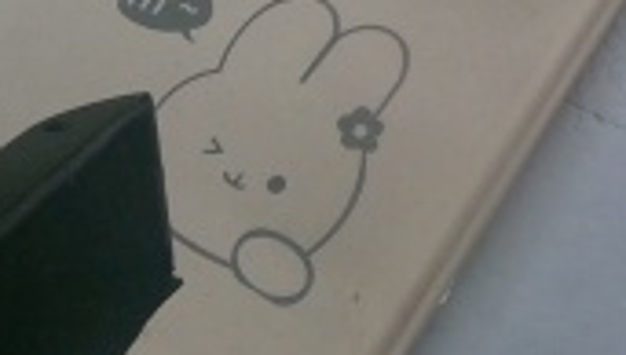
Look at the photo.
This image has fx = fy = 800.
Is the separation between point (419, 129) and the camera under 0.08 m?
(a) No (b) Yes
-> a
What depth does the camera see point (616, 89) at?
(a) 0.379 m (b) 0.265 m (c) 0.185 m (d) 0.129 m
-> c
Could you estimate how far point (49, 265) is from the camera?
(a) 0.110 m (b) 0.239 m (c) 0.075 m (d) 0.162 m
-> c
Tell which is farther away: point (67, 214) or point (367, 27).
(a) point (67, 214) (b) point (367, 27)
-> b
